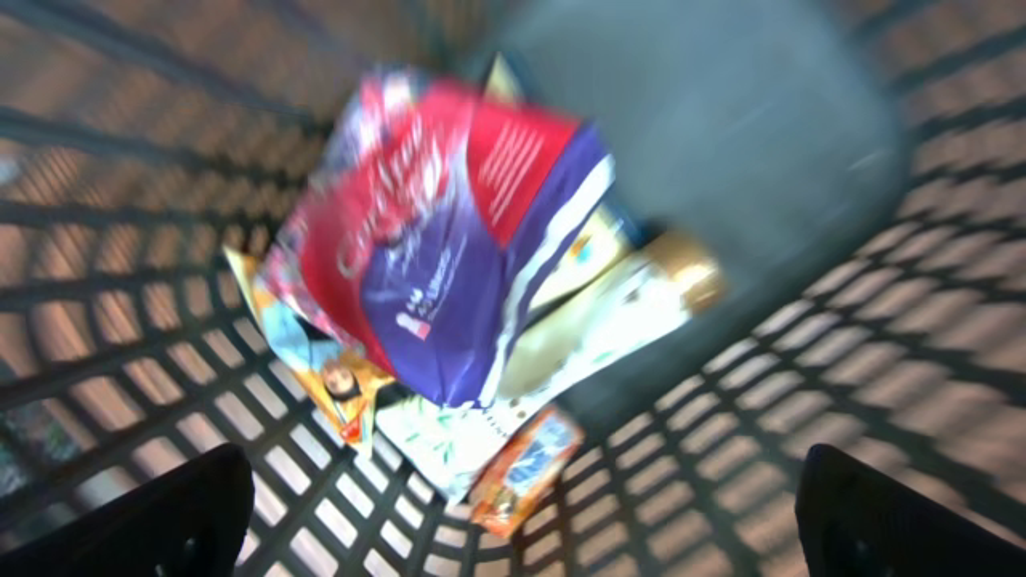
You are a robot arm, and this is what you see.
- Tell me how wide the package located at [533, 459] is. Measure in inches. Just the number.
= 1.3
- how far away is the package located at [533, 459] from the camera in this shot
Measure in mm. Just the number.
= 289
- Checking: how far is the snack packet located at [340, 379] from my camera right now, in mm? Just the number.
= 266
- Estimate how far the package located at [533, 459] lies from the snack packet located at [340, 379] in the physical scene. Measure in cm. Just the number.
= 11.2
